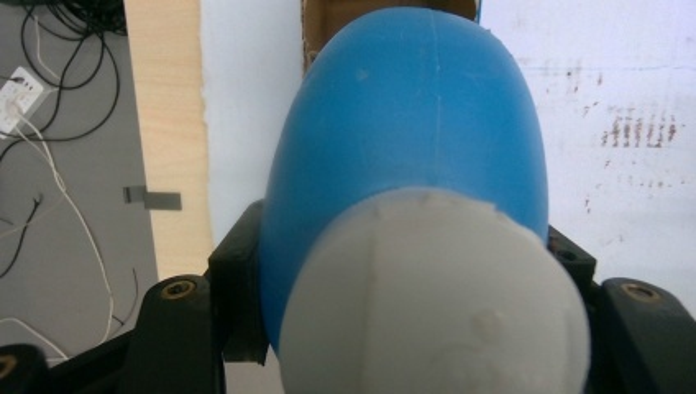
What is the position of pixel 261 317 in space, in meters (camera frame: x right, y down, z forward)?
(-0.022, 0.031, 0.090)

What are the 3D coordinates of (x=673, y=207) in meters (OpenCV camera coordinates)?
(0.351, 0.011, 0.381)

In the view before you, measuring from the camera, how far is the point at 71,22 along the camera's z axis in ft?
3.20

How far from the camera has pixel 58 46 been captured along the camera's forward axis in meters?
1.00

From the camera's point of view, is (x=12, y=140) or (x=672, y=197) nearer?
(x=672, y=197)

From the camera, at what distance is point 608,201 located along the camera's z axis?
1.253ft

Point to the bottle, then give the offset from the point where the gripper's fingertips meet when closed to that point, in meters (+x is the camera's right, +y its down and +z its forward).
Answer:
(411, 123), offset (0.004, -0.023, -0.036)

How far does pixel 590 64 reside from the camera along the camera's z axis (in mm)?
350

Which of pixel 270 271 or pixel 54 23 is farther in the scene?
pixel 54 23

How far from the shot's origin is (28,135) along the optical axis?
1072 mm

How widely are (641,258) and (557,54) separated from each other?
0.25 meters

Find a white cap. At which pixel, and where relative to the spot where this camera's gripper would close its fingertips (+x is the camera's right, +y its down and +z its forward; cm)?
[435,302], offset (0.5, 1.0, -5.6)

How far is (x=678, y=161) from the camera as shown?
0.37 m

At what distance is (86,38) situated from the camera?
38.96 inches

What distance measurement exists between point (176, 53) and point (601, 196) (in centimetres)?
48.1

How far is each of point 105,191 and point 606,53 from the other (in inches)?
49.95

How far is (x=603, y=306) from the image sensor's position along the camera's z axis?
78 millimetres

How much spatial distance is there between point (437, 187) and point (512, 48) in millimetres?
341

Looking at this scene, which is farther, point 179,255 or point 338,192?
point 179,255
